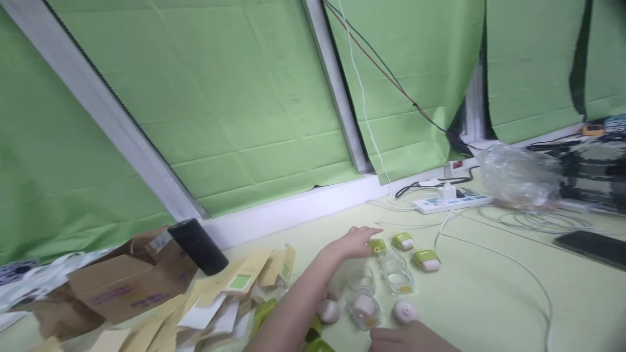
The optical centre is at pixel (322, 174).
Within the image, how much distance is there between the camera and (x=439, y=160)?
751 millimetres

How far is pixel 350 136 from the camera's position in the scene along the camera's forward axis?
0.692 meters

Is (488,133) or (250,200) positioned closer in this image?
(250,200)

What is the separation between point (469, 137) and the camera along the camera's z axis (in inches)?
35.65

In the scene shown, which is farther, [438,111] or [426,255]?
[438,111]

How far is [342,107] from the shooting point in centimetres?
64.1

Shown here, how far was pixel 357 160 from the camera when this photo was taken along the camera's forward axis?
72.9 cm

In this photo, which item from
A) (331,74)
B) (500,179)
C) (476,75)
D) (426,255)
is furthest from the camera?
(476,75)

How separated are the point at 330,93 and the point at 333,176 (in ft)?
1.515

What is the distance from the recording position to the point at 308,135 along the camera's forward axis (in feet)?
2.222

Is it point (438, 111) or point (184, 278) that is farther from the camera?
point (438, 111)

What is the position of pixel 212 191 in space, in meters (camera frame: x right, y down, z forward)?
(-0.445, 0.092, 0.635)

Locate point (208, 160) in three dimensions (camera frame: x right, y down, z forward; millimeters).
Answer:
(-444, -74, 614)

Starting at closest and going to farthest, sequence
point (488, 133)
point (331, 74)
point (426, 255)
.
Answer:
point (426, 255), point (331, 74), point (488, 133)

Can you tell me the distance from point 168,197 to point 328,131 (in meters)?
0.706

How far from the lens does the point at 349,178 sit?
72.0 cm

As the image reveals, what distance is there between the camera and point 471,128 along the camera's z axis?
87.1cm

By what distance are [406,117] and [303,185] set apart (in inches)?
23.44

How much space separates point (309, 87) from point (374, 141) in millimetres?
387

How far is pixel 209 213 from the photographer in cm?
64.7

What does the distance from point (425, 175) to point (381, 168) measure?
0.866ft

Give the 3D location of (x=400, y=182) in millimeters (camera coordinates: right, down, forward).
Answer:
(364, 50, 724)

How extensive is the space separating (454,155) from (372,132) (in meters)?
0.448
